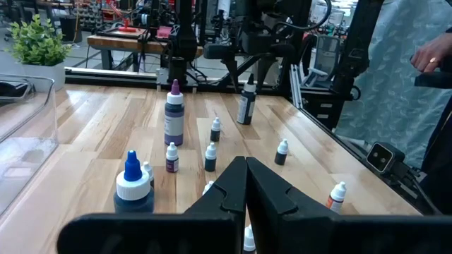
In the gripper frame, what is the left/right and up/down move toward the blue-tipped bottle at column 134, row 195? Round it.
left by 3 inches and down by 2 inches
How far is it, along the gripper's heading, from the fingertips to the small bottle at column 248, row 92? Round it.
about 16 inches
Gripper pointing at the small bottle at column 248, row 92 with under 1.2 inches of offset from its axis? Reply YES or NO.
NO
